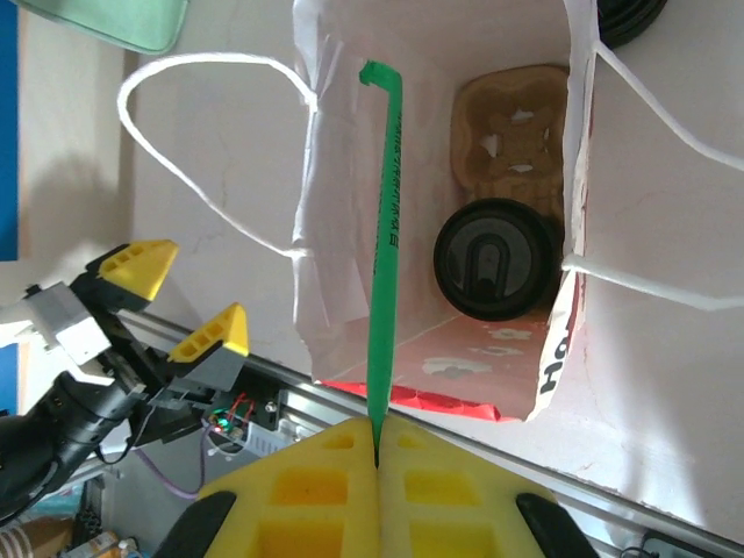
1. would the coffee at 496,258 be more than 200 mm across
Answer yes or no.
No
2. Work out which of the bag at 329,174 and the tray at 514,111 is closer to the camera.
It looks like the bag is nearer.
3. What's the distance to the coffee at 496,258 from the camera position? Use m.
The coffee at 496,258 sits about 0.320 m away.
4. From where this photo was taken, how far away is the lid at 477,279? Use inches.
Around 12.9 in.
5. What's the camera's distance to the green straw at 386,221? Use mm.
Roughly 115 mm.
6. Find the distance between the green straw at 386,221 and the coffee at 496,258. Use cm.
Straight line: 22.1 cm.
